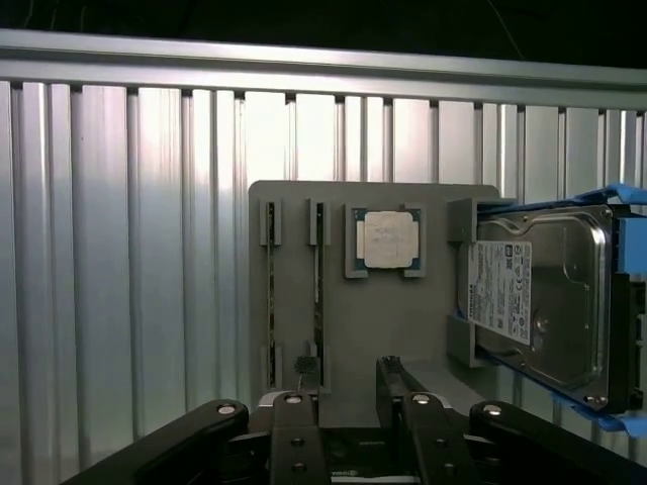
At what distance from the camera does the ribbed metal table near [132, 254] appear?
I'd estimate 302 millimetres.
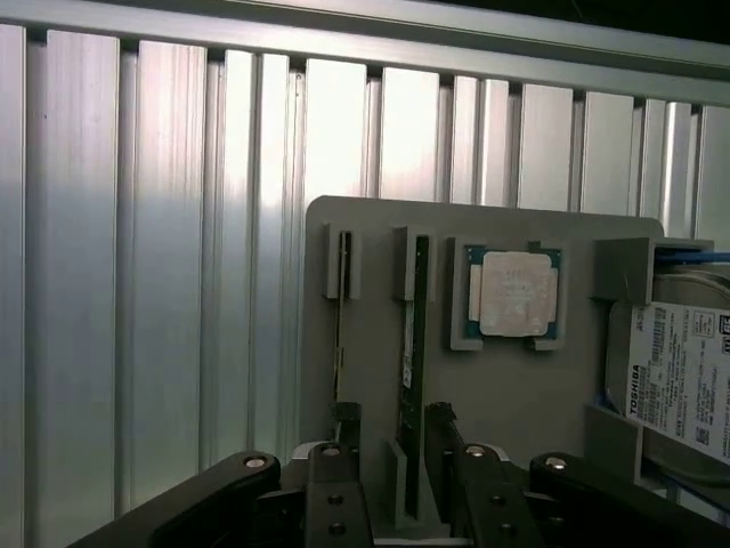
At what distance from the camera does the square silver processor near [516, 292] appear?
I'd estimate 229 millimetres.
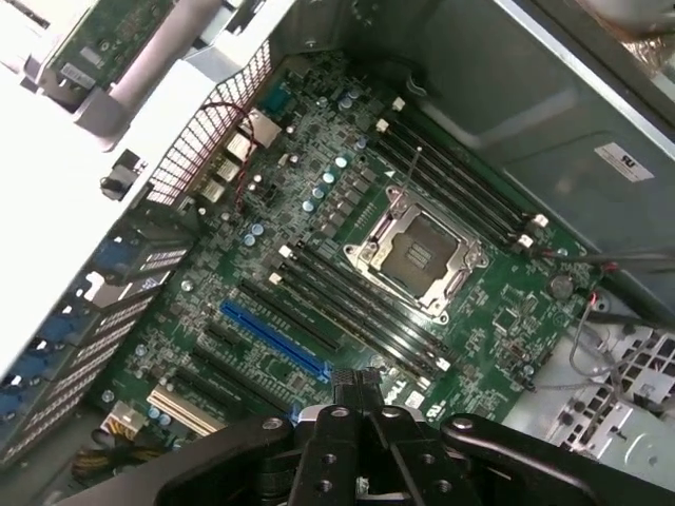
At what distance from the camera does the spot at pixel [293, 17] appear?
I'd estimate 212 millimetres.
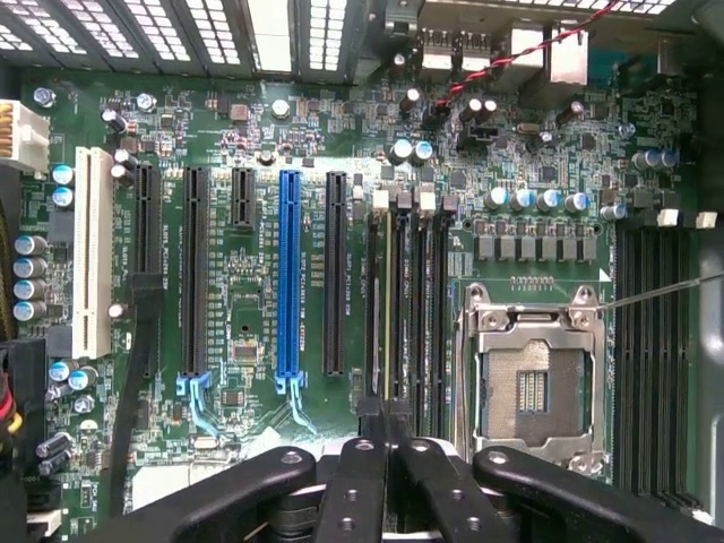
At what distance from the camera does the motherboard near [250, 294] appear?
I'd estimate 203 millimetres.
